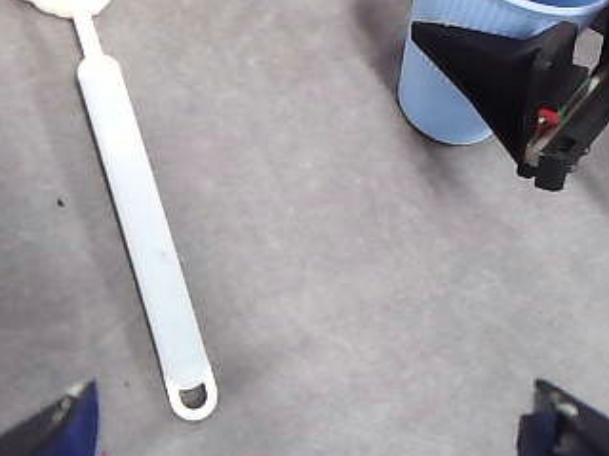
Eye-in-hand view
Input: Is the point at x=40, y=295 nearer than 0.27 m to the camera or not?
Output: No
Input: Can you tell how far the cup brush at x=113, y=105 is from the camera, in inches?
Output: 15.4
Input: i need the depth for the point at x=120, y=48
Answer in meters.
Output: 0.425
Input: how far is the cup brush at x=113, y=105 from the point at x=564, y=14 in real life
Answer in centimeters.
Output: 19.8
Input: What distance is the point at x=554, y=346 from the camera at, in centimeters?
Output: 41.4
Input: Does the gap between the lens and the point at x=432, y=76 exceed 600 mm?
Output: No
